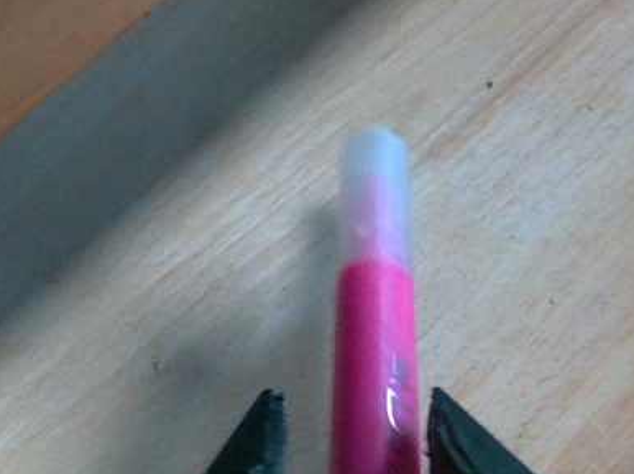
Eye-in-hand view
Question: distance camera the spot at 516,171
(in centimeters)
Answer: 19.7 cm.

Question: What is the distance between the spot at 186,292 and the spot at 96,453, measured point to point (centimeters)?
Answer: 5.1 cm.

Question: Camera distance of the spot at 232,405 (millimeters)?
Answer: 174 mm.

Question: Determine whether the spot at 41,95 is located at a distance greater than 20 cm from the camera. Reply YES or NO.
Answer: NO.

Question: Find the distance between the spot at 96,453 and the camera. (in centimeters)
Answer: 17.1 cm.

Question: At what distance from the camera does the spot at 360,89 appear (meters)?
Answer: 0.217 m.

